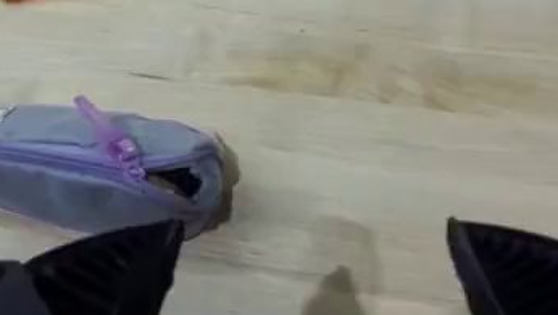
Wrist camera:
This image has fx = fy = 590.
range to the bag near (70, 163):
14.3 inches
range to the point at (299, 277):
16.0 inches
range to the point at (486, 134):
16.1 inches
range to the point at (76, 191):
14.7 inches
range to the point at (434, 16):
17.4 inches
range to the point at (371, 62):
17.4 inches
